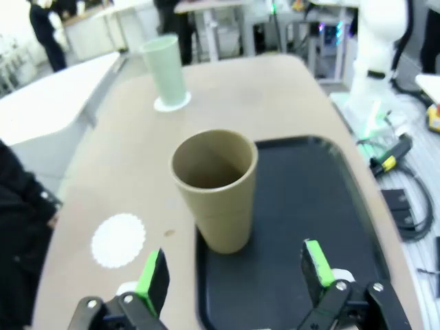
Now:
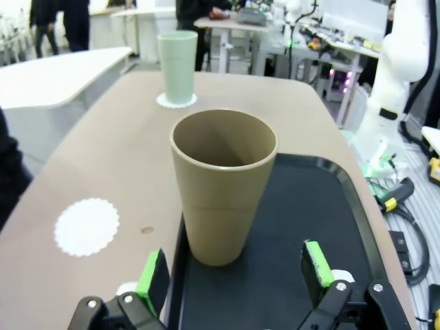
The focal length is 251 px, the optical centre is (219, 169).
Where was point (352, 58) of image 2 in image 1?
[338, 10]
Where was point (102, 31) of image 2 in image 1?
[85, 35]
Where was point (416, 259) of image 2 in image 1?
[420, 213]
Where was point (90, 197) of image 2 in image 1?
[115, 214]
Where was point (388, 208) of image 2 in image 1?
[387, 168]
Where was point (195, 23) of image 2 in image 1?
[175, 9]
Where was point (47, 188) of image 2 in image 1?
[76, 213]
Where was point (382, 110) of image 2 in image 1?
[369, 72]
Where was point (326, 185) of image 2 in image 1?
[320, 161]
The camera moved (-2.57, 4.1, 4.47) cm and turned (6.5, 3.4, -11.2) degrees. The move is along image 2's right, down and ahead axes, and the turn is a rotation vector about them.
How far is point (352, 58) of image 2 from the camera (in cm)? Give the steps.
Match in image 1: (338, 10)
Lens distortion: too large to triangulate
Depth ≈ 177.9 cm
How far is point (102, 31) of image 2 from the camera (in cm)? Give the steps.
Match in image 1: (85, 35)
Lens distortion: too large to triangulate
Depth ≈ 329.2 cm
